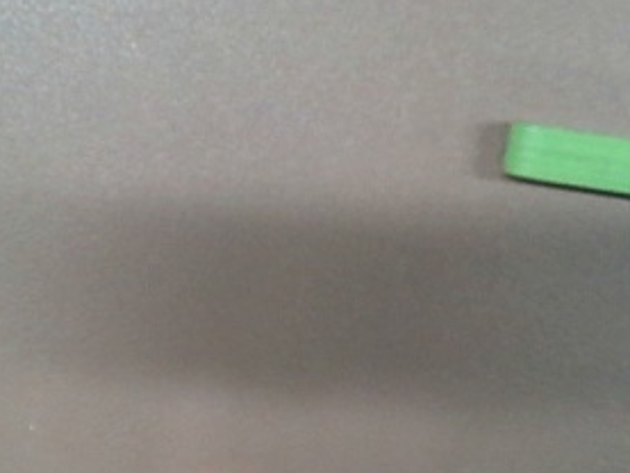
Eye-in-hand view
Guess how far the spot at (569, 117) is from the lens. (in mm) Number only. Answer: 147
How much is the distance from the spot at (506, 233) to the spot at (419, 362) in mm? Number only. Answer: 26
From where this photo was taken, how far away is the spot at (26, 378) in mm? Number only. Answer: 148
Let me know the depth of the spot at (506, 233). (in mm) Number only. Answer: 149
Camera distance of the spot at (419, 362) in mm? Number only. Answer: 151
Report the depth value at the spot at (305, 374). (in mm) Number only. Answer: 150
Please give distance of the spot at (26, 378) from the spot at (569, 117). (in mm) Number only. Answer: 101
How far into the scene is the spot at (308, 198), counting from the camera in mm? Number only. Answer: 146
